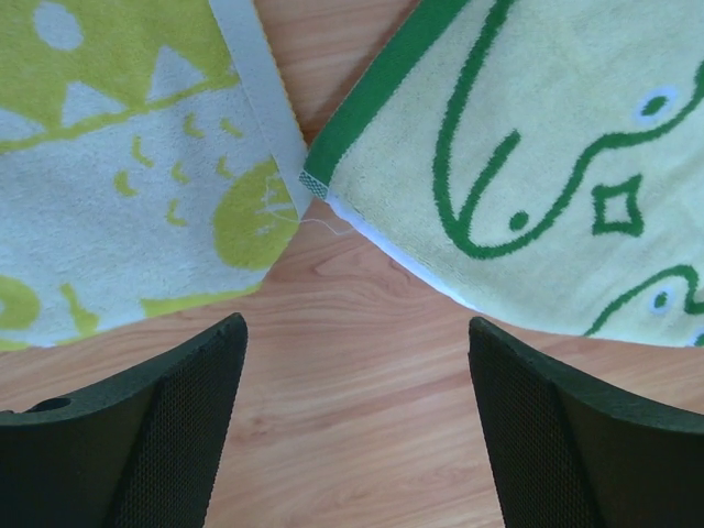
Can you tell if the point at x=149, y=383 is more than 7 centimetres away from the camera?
yes
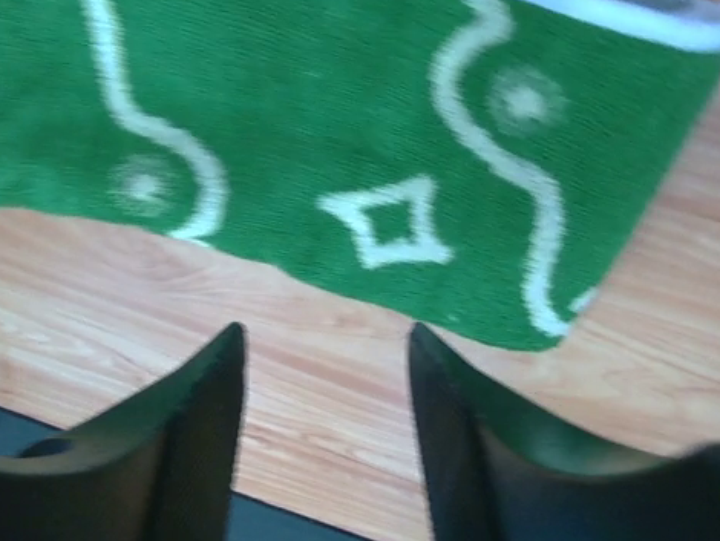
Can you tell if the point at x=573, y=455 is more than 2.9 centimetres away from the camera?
yes
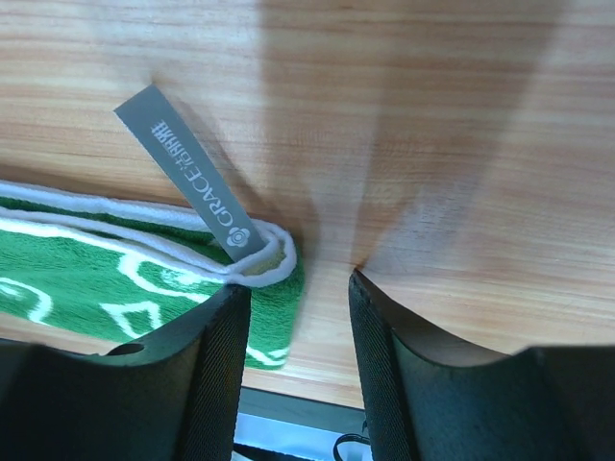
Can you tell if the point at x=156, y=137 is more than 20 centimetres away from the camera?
no
